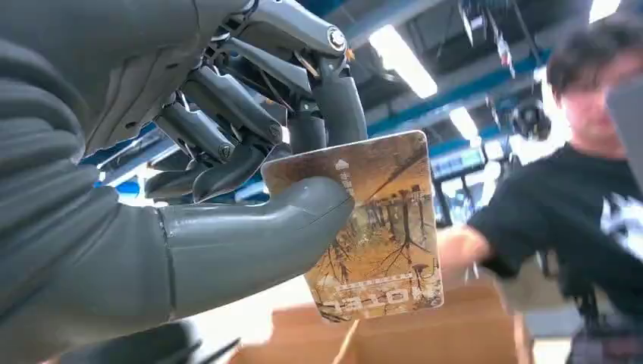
Measure the straight-line distance from pixel (465, 349) to pixel (285, 348). In centimeters, please. Digits only. 11.6
Find the depth of pixel (285, 348). In centimeters, please. Digits only. 22.3
depth of pixel (431, 349)
In centimeters, please. Digits only. 17.7
Tell me the distance from the viewpoint to pixel (465, 349). In centimeters, please. Digits only. 16.8
How much distance separates the camera from pixel (497, 329) (centimeters)? Digits only. 15.9
Please tell me the depth of pixel (506, 321) as seen from the camera. In centimeters, please. Digits only. 15.8
What is the distance between pixel (468, 331) and pixel (431, 349), measured point to point (centimeters)? Digits only. 2.4
What distance is there between pixel (497, 329) and pixel (506, 321) (centimeters)? Digits only. 0.6
